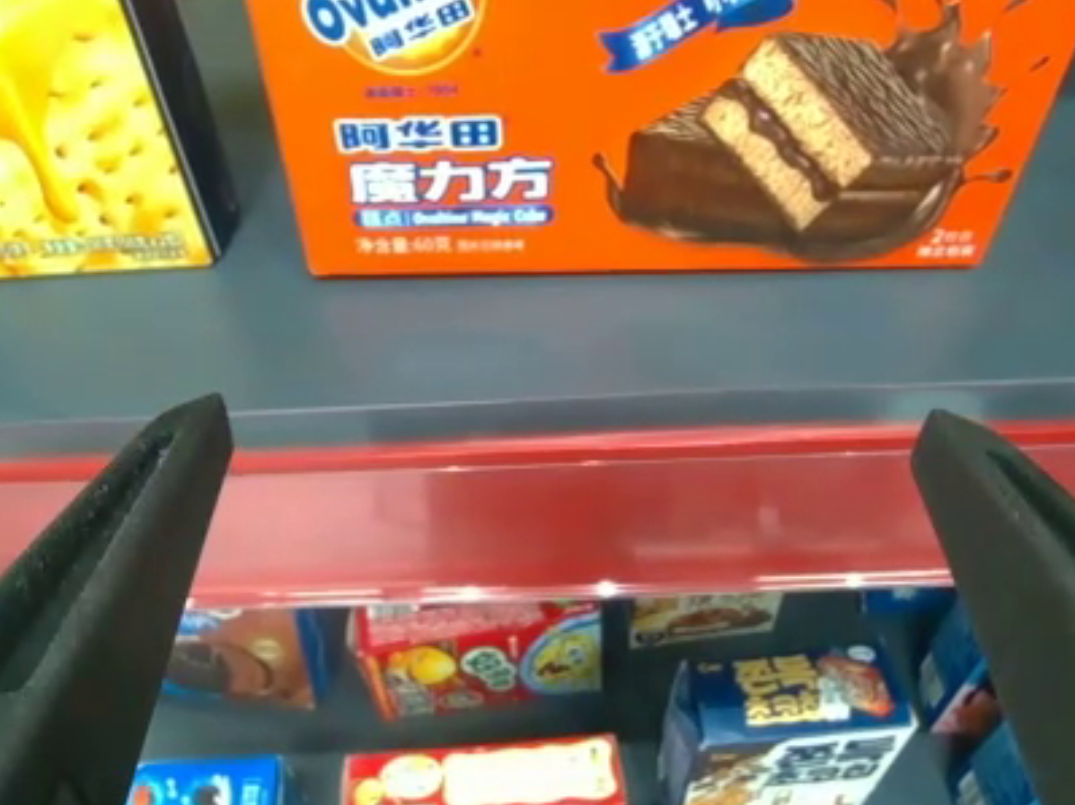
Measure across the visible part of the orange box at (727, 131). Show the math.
Actual size ≈ 17.7 cm
Endpoints: (278, 131), (1038, 131)
Size in the image = 1038 - 278 = 760 px
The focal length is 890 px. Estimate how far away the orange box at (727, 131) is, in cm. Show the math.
Depth = focal length · actual size / size in the image = 890 · 17.7 / 760 = 20.7 cm
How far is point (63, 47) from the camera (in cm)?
19.2
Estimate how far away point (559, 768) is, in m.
0.46
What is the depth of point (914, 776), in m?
0.53
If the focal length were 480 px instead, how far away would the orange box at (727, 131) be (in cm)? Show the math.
Depth = focal length · actual size / size in the image = 480 · 17.7 / 760 = 11.2 cm
